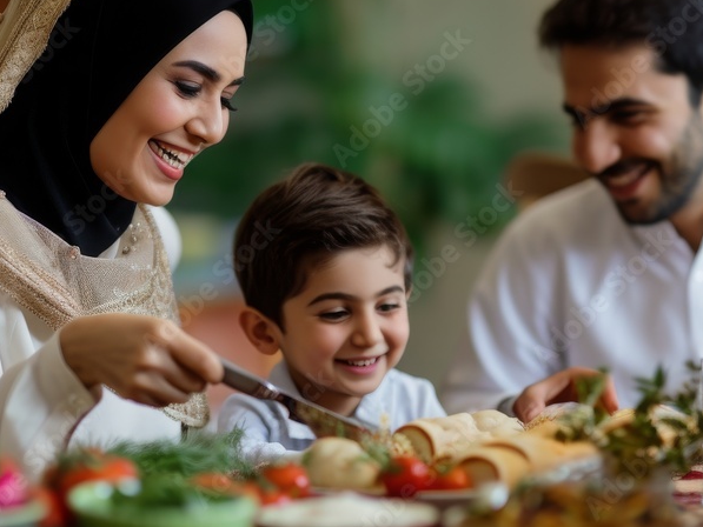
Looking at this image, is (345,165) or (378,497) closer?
(378,497)

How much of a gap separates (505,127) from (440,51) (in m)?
0.42

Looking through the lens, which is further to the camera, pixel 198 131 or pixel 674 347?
pixel 674 347

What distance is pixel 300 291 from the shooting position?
7.34 feet

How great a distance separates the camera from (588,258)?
321 cm

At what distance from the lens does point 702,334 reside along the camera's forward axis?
3.04 metres

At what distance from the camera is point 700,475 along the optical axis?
5.68 feet

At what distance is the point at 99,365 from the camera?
162 centimetres

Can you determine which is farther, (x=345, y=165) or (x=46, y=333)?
(x=345, y=165)

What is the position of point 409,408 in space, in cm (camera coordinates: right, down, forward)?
(11, 28, 246)

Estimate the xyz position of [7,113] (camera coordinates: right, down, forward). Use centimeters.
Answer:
(-60, -26, 222)

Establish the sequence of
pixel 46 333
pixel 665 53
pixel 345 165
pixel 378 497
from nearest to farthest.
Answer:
1. pixel 378 497
2. pixel 46 333
3. pixel 665 53
4. pixel 345 165

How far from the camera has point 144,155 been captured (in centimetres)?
222

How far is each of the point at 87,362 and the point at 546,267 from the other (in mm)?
1830

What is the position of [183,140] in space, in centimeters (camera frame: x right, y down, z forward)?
(-30, -22, 225)

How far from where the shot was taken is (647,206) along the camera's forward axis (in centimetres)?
308

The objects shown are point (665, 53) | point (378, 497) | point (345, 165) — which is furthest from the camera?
point (345, 165)

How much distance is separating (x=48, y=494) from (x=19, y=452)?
1.63ft

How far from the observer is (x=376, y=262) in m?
2.23

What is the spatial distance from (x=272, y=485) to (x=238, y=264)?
107cm

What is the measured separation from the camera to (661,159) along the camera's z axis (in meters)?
3.04

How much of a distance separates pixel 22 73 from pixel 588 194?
163 centimetres

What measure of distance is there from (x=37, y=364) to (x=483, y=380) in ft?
5.74
